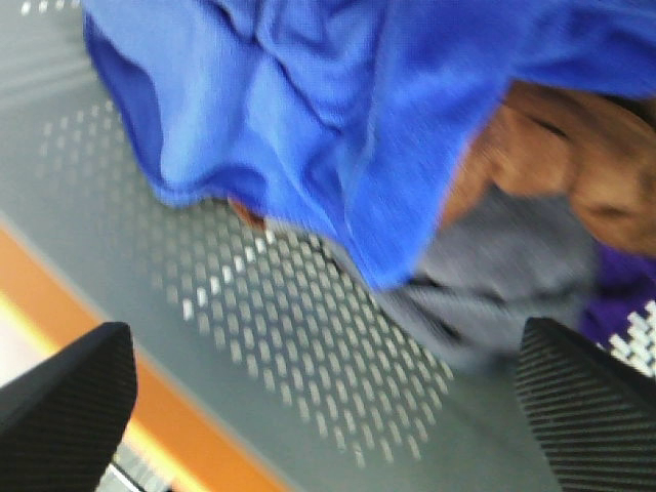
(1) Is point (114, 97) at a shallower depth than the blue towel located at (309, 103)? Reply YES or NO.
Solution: NO
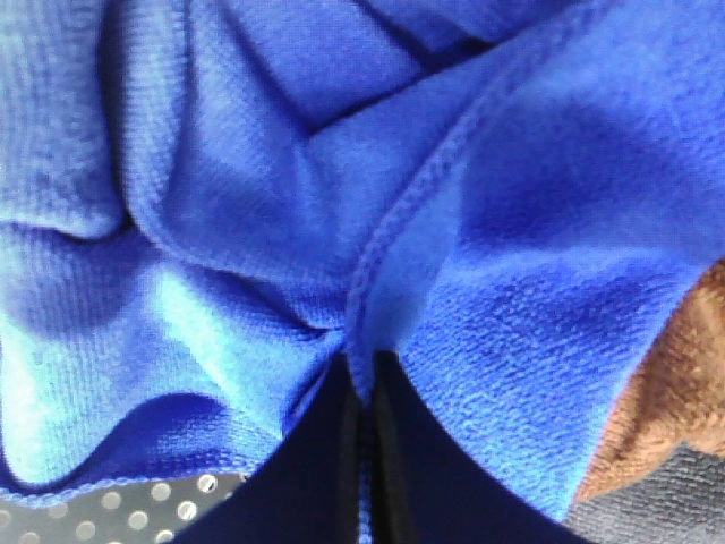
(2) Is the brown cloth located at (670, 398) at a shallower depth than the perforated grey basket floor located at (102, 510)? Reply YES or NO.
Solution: YES
